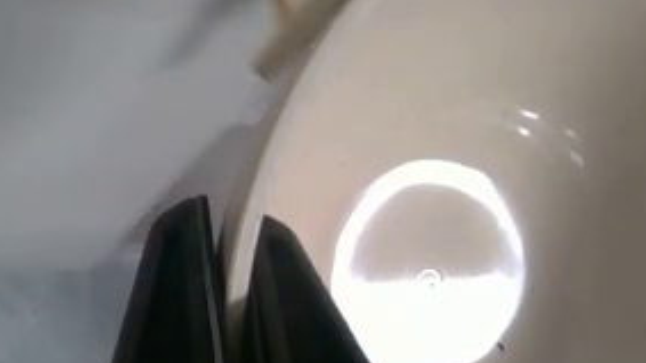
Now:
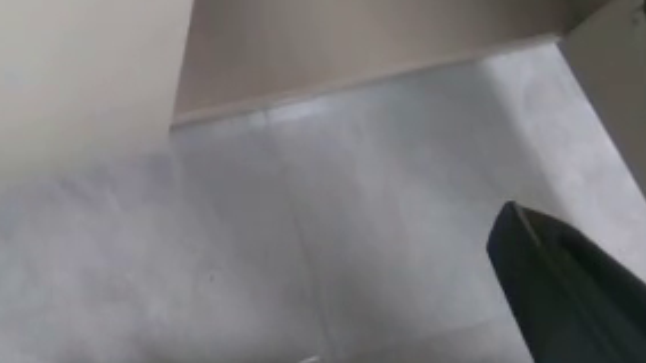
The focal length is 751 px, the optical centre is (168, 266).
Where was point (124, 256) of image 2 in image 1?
[26, 358]
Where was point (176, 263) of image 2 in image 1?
out of view
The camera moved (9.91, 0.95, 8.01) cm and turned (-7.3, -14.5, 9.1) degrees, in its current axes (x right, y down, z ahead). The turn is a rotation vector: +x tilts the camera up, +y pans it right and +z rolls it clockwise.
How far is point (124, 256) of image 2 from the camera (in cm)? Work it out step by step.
In image 1: (26, 358)
Lens distortion: small
Corrected for the turn = (26, 358) rotated by (7.3, 14.5, -9.1) degrees = (226, 267)
Parallax in x = 226 - 124 = 102 px
Pixels from centre = 226 - 168 = 58 px
Depth = (focal length × move right - pixels from centre × move ahead) / parallax = (751 × 9.91 - 58 × 8.01) / 102 = (7442.41 - 464.58) / 102 = 6977.83 / 102 = 68.4 cm
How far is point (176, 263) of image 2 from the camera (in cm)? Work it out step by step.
In image 1: out of view, so can't triangulate
Depth by eye ≈ 68.8 cm
